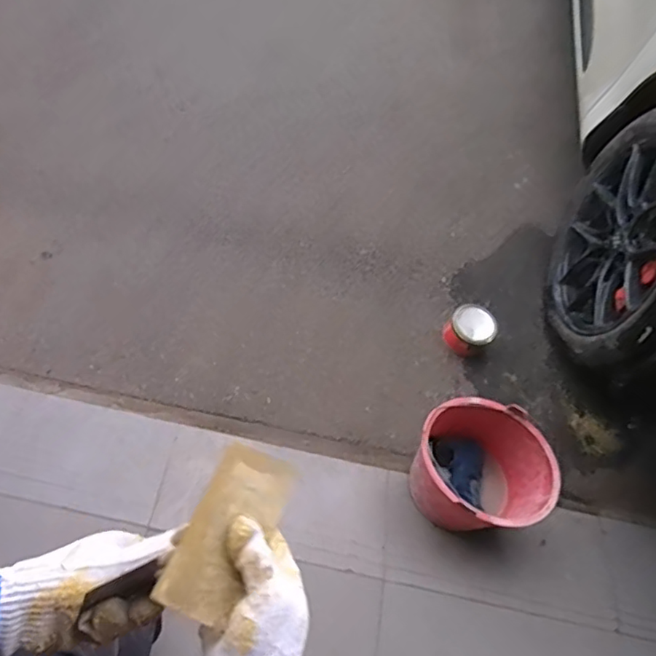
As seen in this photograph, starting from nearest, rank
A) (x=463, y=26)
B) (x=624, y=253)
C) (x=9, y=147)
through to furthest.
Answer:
(x=624, y=253), (x=9, y=147), (x=463, y=26)

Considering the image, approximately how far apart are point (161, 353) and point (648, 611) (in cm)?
134.2

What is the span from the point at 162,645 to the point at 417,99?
1950 millimetres

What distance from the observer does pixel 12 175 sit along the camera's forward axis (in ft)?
5.58

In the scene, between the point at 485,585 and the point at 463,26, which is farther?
the point at 463,26

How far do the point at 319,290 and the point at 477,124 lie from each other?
0.93 m

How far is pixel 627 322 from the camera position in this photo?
145.0cm

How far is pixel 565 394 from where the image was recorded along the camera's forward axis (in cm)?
168.7

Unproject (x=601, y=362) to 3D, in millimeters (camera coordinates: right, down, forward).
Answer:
(688, 92, 1552)

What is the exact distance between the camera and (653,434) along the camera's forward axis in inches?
59.00

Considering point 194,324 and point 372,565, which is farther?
point 194,324

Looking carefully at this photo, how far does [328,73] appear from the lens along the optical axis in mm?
2112

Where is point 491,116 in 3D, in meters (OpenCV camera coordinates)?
(0.574, -0.759, 2.168)

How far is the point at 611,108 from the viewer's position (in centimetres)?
167.6

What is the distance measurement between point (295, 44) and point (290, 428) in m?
1.47

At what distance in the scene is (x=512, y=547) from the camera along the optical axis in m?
1.43

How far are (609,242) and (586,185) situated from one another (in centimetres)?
22.7

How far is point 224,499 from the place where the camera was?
0.42 m

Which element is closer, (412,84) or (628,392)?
(628,392)

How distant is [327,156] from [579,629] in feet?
5.03

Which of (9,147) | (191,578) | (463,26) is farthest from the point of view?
(463,26)

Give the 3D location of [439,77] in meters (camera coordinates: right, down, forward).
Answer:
(0.403, -0.936, 2.243)

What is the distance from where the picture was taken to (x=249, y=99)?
2061 millimetres
